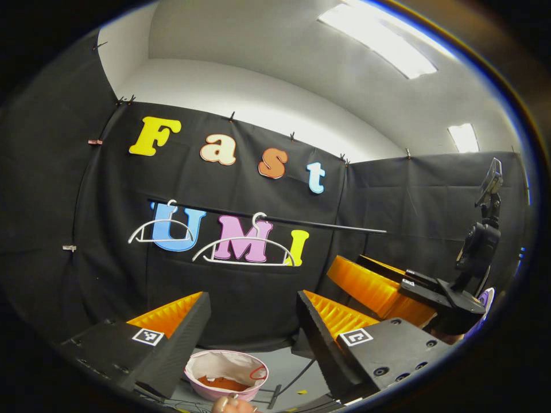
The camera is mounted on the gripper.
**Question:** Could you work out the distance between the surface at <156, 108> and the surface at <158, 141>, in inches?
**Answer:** ~13.6 inches

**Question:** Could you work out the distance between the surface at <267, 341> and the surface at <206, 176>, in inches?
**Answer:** ~61.1 inches

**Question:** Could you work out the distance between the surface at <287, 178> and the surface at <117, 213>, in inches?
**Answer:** ~46.0 inches

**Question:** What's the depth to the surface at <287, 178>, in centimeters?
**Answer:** Roughly 130.9 centimeters from the viewpoint.

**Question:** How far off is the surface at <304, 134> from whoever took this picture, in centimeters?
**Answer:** Roughly 161.8 centimeters.

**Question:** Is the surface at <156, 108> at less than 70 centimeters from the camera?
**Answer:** No

